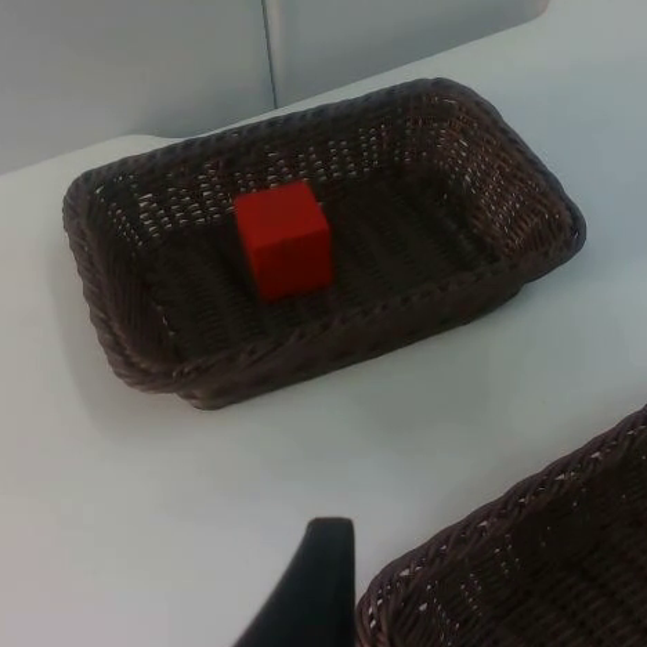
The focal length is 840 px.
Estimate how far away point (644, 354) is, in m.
0.53
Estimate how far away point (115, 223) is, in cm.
55.3
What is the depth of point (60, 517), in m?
0.47
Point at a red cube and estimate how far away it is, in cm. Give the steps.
Location: (282, 241)
Edges: (273, 188), (300, 291)
Size in pixels = sqrt((300 - 273)^2 + (291 - 188)^2) = 106 px
Real size ≈ 6.7 cm
Depth = focal length * real size / size in pixels = 840 * 6.7 / 106 = 53.1 cm
